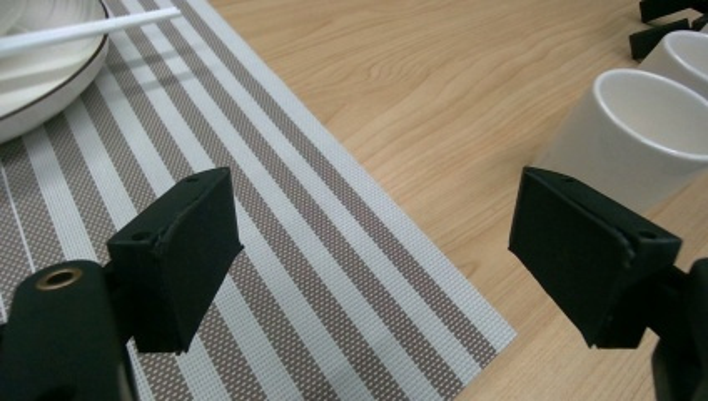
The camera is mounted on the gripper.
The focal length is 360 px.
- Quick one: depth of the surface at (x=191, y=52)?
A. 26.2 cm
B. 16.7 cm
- A
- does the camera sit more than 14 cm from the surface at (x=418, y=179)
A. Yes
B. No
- A
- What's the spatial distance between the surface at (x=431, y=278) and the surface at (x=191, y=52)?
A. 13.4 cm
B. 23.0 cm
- B
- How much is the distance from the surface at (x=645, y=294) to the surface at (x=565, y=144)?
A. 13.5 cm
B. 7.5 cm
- A
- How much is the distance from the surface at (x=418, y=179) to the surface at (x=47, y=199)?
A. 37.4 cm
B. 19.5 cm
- B
